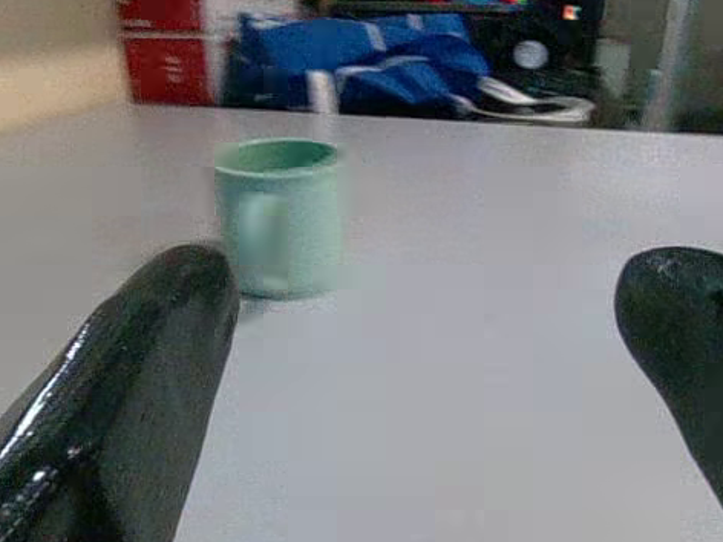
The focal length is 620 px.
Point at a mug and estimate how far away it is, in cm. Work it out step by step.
Pixel: (274, 182)
Edge pixels: (220, 219), (340, 217)
Apparent size = √((340 − 220)² + (219 − 217)²) = 120 px
Physical size ≈ 6.9 cm
Depth = focal length × physical size ÷ apparent size = 620 × 6.9 ÷ 120 = 35.6 cm
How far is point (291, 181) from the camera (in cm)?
33.9
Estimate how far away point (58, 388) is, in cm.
6.3
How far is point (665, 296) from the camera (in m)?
0.090
